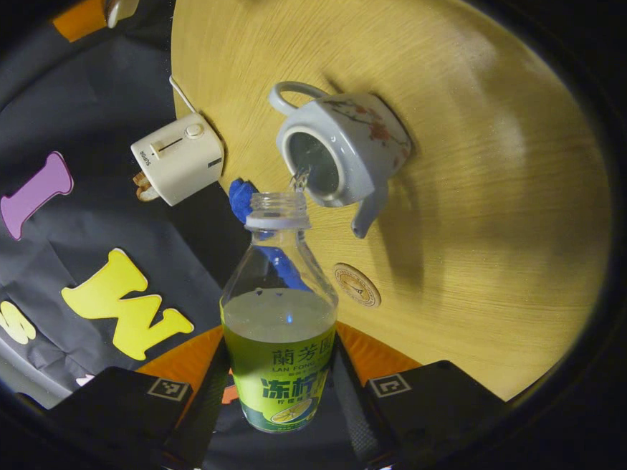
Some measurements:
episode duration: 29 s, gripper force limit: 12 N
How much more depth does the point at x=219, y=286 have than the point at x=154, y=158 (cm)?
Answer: Approximately 29.0 cm
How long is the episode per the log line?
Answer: 29 s
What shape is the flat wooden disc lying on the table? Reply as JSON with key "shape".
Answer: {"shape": "round"}
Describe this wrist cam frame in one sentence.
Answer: A gripper holds a clear plastic bottle with a green label, tipped toward an open white teapot with a floral pattern as liquid pours between them, with a wooden table, a small cream appliance and colourful letter shapes on black fabric around them.
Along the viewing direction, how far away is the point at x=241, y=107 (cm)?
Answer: Approximately 24.4 cm
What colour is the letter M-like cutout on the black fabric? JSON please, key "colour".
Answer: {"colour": "yellow"}
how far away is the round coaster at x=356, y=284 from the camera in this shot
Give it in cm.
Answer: Approximately 32.0 cm
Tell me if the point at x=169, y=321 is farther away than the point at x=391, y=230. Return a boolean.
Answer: True
